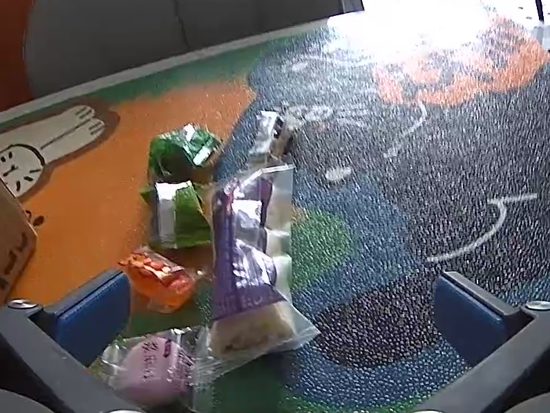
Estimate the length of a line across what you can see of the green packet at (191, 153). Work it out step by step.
Actual span ≈ 5.1 cm
Edge pixels: (148, 153), (218, 153)
Apparent span = 218 − 148 = 70 px
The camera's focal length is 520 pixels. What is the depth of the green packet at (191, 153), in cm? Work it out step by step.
Distance from the camera = focal length × actual span ÷ apparent span = 520 × 5.1 ÷ 70 = 37.9 cm
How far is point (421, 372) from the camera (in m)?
0.210
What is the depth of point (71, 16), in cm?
69.9
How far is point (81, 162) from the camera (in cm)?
43.7
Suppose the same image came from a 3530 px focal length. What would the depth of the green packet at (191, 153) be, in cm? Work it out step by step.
Distance from the camera = focal length × actual span ÷ apparent span = 3530 × 5.1 ÷ 70 = 257.2 cm
